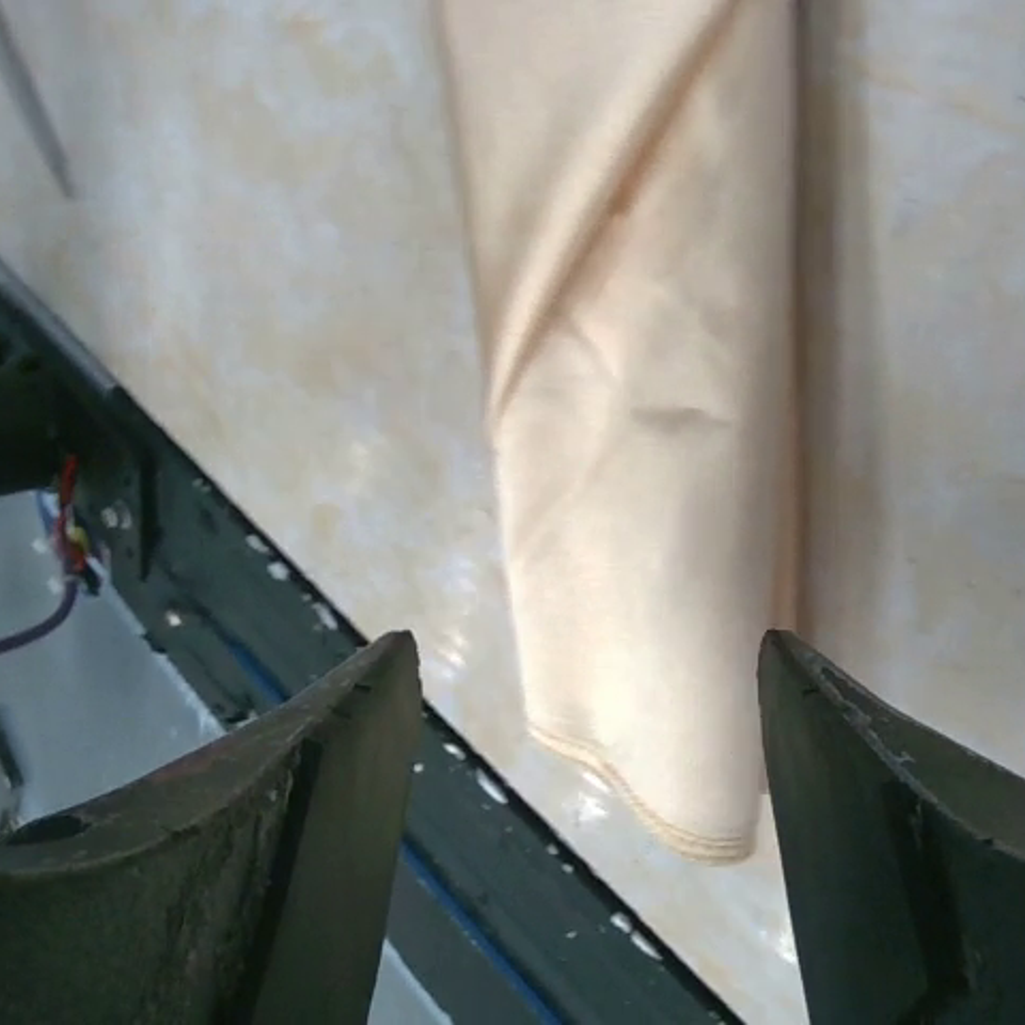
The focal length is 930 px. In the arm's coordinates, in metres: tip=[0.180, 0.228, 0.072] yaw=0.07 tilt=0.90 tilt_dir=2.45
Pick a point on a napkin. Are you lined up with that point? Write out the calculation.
Napkin: pixel (645, 385)
Where the gripper would land, going straight down: (756, 569)
Gap right in the image ~ -0.027 m
Gap up in the image ~ 0.034 m
Image right, in the arm's axes = (cos(yaw), sin(yaw)) = (cos(0.07), sin(0.07)) = (0.998, 0.070)
Image up, in the arm's axes = (-sin(yaw), cos(yaw)) = (-0.070, 0.998)
Move = gap right * image right + gap up * image up = -0.027 * (0.998, 0.070) + 0.034 * (-0.070, 0.998) = (-0.029, 0.032) m
Target = tip + move = (0.180, 0.228) + (-0.029, 0.032) = (0.151, 0.260) m
Length of the move = sqrt((-0.029)**2 + 0.032**2) = 0.043 m
Lined up (within 0.02 m)? 0.043 >= 0.02, so no
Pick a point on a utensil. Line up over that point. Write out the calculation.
Utensil: pixel (18, 65)
Where the gripper would land, going straight down: (756, 569)
Gap right in the image ~ -0.396 m
Gap up in the image ~ 0.134 m
Image right, in the arm's axes = (cos(yaw), sin(yaw)) = (cos(0.07), sin(0.07)) = (0.998, 0.070)
Image up, in the arm's axes = (-sin(yaw), cos(yaw)) = (-0.070, 0.998)
Move = gap right * image right + gap up * image up = -0.396 * (0.998, 0.070) + 0.134 * (-0.070, 0.998) = (-0.405, 0.106) m
Target = tip + move = (0.180, 0.228) + (-0.405, 0.106) = (-0.225, 0.334) m
Length of the move = sqrt((-0.405)**2 + 0.106**2) = 0.419 m
Lined up already (within 0.02 m)? 0.419 >= 0.02, so no
